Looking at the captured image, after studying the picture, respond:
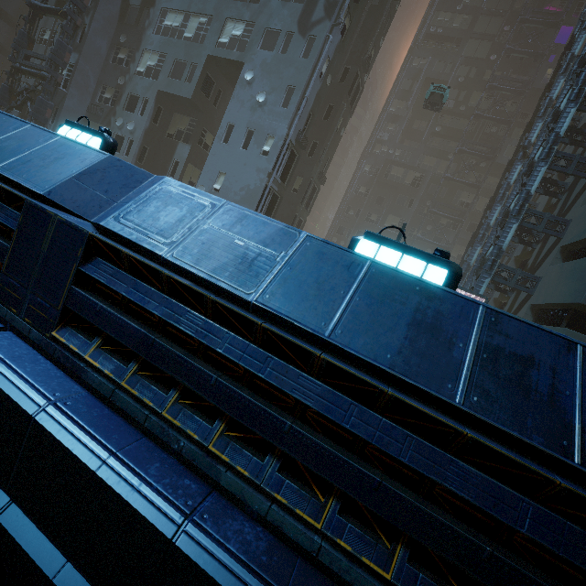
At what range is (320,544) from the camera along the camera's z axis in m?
2.01

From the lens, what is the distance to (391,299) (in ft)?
7.73

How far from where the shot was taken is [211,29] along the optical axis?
63.0 ft

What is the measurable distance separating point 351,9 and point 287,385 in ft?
80.0

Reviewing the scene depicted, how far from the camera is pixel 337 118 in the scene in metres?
23.0

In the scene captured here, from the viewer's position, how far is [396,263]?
345 centimetres

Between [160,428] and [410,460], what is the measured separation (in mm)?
1952

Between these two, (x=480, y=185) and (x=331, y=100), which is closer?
(x=331, y=100)

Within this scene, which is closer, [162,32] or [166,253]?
[166,253]

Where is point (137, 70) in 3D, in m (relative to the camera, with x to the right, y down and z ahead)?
(-11.21, -16.04, 21.17)

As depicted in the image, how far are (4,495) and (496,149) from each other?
4562 cm

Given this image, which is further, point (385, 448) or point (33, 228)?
point (33, 228)

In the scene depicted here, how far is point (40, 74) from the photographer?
2016 cm

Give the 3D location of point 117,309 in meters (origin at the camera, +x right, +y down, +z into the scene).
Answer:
(-1.66, 0.16, 2.78)

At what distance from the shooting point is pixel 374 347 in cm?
212

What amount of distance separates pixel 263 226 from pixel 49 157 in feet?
9.78

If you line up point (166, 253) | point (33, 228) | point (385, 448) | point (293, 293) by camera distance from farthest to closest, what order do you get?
point (33, 228)
point (166, 253)
point (293, 293)
point (385, 448)

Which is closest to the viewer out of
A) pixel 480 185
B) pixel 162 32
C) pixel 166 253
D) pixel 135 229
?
pixel 166 253

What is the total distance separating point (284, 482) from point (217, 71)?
25.4 m

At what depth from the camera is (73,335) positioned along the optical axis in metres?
2.87

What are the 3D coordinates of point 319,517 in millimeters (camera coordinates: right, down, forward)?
(182, 1569, 2045)

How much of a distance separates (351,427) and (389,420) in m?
0.27

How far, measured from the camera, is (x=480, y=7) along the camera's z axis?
36812 millimetres
